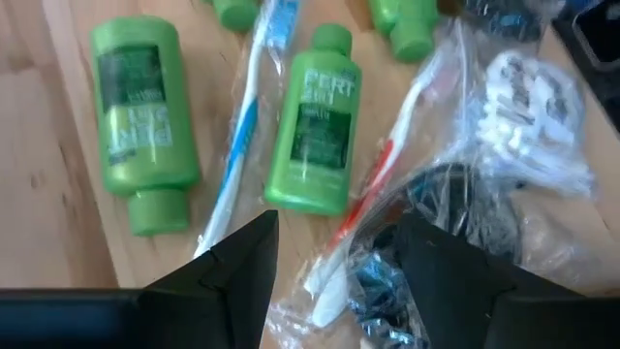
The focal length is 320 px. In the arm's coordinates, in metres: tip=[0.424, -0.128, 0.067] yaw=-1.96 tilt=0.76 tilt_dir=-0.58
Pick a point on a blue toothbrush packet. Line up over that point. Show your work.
Blue toothbrush packet: at (242, 145)
Going straight down, the gripper lands at: (314, 255)
Offset right in the picture: about -0.039 m
Offset up in the picture: about 0.050 m
Picture right, in the arm's axes = (cos(yaw), sin(yaw)) = (cos(-1.96), sin(-1.96)) = (-0.379, -0.925)
Picture up, in the arm's axes = (-sin(yaw), cos(yaw)) = (0.925, -0.379)
Move = offset right * picture right + offset up * picture up = -0.039 * (-0.379, -0.925) + 0.050 * (0.925, -0.379) = (0.061, 0.017) m
Goal = tip + move = (0.424, -0.128) + (0.061, 0.017) = (0.485, -0.111) m
Length of the move = sqrt(0.061^2 + 0.017^2) = 0.063 m
Lined up before the move (within 0.02 m)? 0.063 >= 0.02, so no
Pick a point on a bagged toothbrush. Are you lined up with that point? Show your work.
Bagged toothbrush: at (363, 208)
Going straight down, the gripper lands at: (314, 255)
Offset right in the picture: about 0.025 m
Offset up in the picture: about 0.023 m
Picture right, in the arm's axes = (cos(yaw), sin(yaw)) = (cos(-1.96), sin(-1.96)) = (-0.379, -0.925)
Picture up, in the arm's axes = (-sin(yaw), cos(yaw)) = (0.925, -0.379)
Move = offset right * picture right + offset up * picture up = 0.025 * (-0.379, -0.925) + 0.023 * (0.925, -0.379) = (0.012, -0.032) m
Goal = tip + move = (0.424, -0.128) + (0.012, -0.032) = (0.436, -0.160) m
Length of the move = sqrt(0.012^2 + (-0.032)^2) = 0.034 m
Lined up (within 0.02 m)? 0.034 >= 0.02, so no
